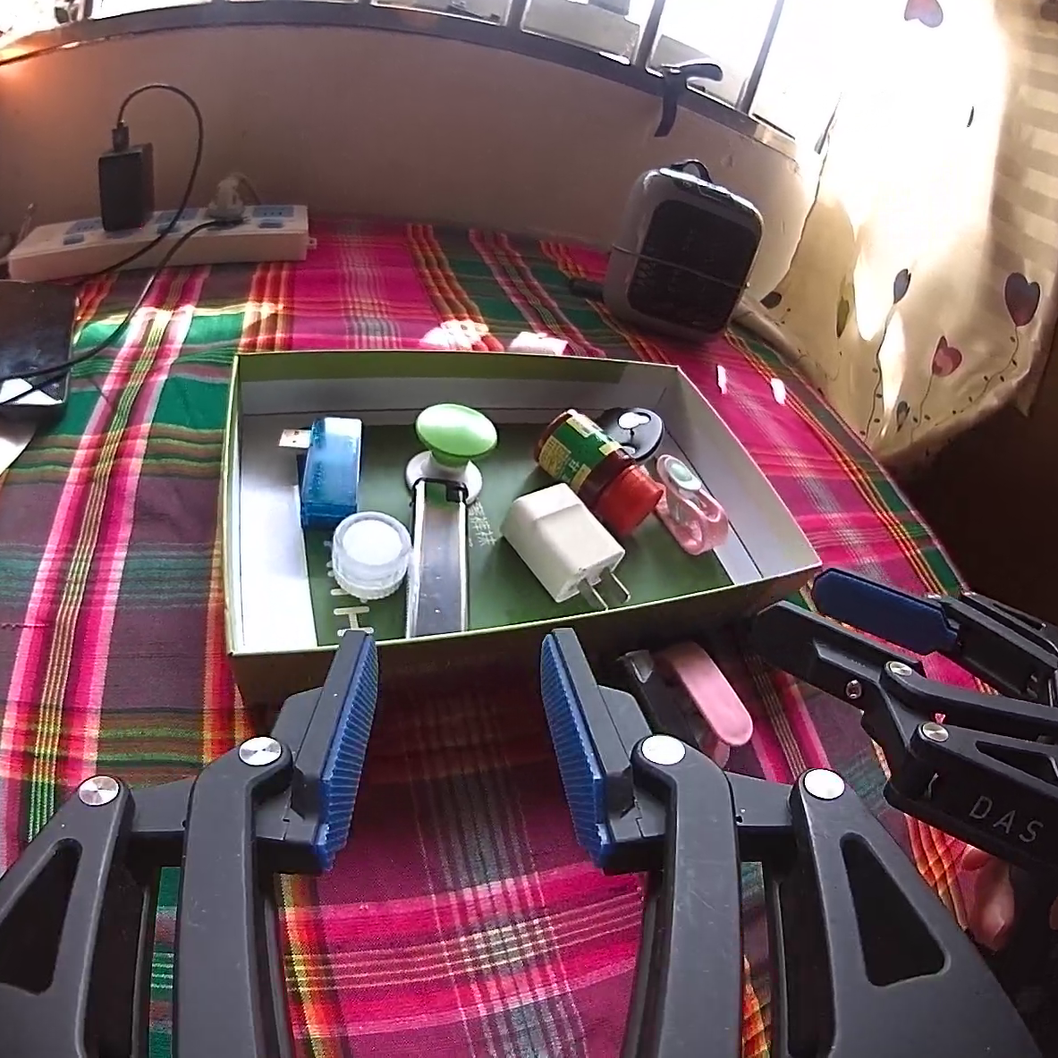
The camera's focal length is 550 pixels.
<question>Would a camera move just long enough to touch the power strip be too short to touch the phone?
1. no
2. yes</question>
<answer>1</answer>
<question>If a person described the phone as being to the left of the power strip here, did they make an error?
1. no
2. yes</question>
<answer>1</answer>
<question>With the origin at the power strip and x increasing to the left in the image, is the phone's x coordinate positive or negative?
1. negative
2. positive</question>
<answer>2</answer>
